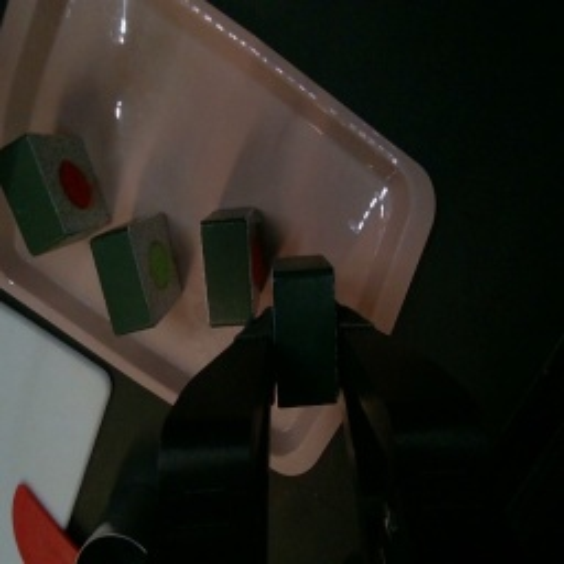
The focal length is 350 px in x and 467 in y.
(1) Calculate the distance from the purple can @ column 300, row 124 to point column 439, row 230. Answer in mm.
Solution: Not in frame
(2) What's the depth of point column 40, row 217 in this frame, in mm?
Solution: Roughly 150 mm
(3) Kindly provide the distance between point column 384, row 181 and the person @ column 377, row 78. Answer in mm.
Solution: Can't see any person
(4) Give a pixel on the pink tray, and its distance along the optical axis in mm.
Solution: column 199, row 89, 173 mm
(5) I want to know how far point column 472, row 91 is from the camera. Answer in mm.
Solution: Roughly 166 mm
